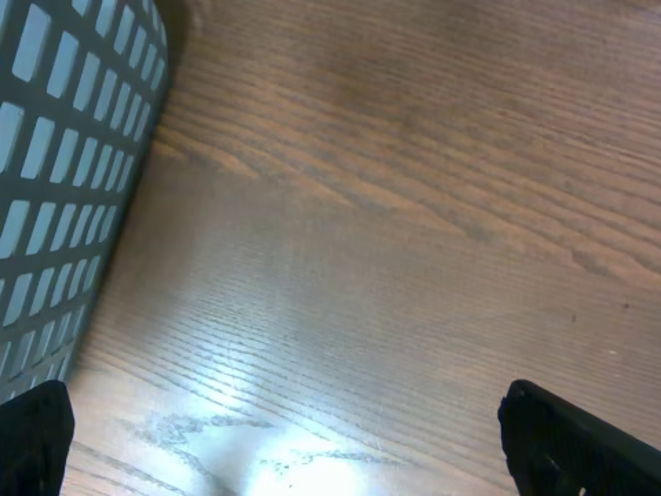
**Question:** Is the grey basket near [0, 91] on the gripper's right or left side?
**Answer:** left

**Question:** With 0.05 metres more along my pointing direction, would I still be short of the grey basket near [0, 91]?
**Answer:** yes

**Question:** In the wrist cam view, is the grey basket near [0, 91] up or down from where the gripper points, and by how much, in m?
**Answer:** up 0.053 metres

